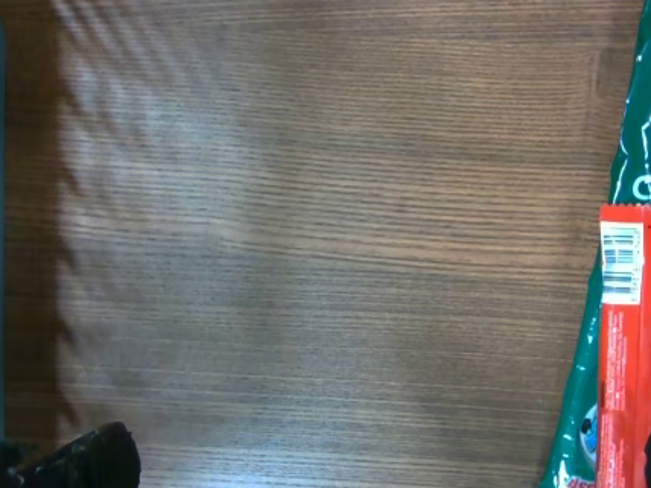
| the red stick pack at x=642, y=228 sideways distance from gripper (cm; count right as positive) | 9.7 |
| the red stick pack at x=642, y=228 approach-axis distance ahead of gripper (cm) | 10.9 |
